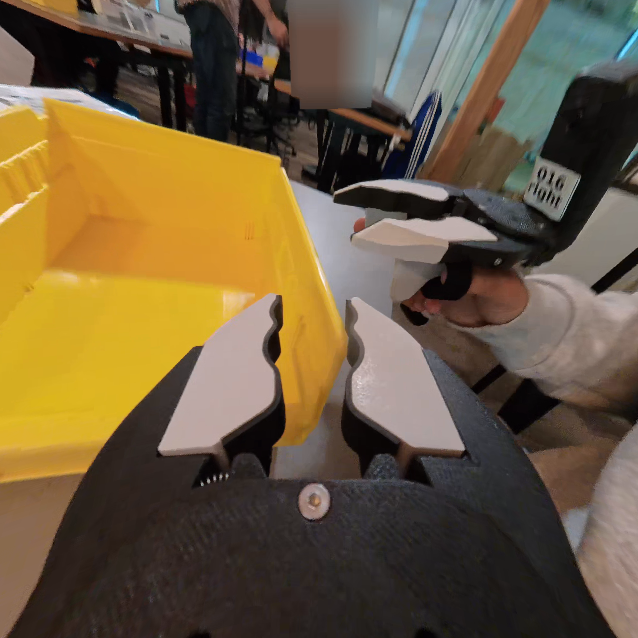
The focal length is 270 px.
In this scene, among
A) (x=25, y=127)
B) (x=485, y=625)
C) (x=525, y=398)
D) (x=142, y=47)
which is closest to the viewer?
(x=485, y=625)

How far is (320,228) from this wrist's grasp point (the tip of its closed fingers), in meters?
0.340

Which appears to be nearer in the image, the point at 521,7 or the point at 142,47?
the point at 521,7

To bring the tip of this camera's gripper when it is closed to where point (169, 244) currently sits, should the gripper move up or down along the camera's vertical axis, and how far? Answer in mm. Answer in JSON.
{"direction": "up", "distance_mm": 75}

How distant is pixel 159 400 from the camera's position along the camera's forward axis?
2.93 inches

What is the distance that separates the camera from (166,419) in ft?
0.227

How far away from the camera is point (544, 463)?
24.3 cm

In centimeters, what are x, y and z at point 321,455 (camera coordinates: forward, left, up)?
(18.5, -0.2, -9.4)

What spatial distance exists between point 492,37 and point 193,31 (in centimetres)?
541.8

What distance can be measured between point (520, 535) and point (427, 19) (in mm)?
7511

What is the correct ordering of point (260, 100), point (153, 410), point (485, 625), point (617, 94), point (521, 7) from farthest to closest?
point (260, 100), point (521, 7), point (617, 94), point (153, 410), point (485, 625)

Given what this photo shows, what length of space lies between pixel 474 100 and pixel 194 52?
1.984 m

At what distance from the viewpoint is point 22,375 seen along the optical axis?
167 millimetres

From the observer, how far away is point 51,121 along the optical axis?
23.5 centimetres

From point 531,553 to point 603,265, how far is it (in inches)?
130.51

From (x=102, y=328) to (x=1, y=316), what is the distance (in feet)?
0.191

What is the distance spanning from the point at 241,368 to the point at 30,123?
29.6 cm

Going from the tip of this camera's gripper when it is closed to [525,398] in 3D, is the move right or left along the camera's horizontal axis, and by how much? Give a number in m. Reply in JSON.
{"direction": "right", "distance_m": 0.297}

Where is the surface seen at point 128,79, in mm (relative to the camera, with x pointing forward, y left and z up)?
(3973, 2828, 3553)

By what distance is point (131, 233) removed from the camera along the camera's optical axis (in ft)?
0.986

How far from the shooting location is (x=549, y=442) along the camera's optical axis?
1206 mm

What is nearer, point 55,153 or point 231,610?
point 231,610

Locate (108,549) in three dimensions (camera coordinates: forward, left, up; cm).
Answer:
(4.7, 3.7, -4.0)

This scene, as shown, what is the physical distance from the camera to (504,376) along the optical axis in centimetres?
146.5

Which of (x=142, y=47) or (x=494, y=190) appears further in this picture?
(x=494, y=190)

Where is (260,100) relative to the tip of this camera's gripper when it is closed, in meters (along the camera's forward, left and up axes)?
(3.069, 0.703, 2.614)

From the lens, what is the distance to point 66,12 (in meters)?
1.554
